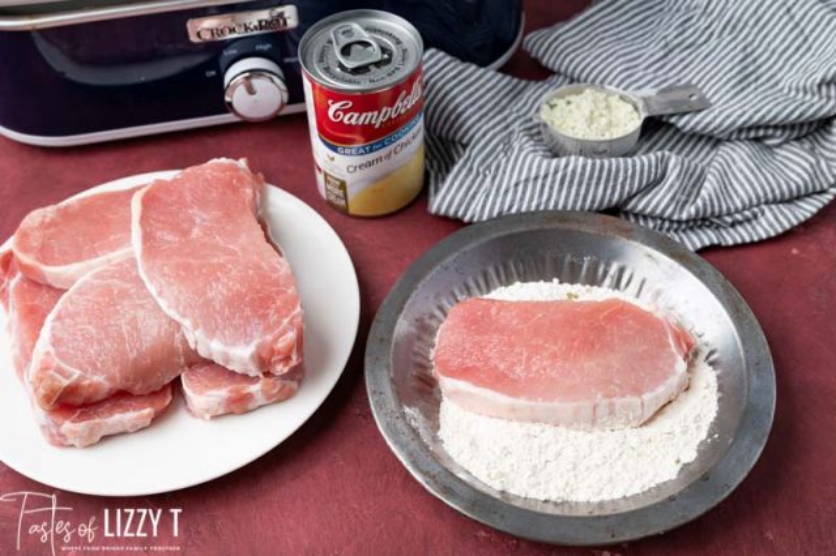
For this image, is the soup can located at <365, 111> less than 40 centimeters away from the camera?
Nope
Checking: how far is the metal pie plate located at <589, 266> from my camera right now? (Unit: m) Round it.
0.73 meters
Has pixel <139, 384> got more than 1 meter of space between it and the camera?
Nope
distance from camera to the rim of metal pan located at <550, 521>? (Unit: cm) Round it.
61 centimeters
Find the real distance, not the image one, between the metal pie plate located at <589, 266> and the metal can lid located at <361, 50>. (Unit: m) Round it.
0.18 meters
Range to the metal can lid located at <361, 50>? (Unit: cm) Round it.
72 centimeters
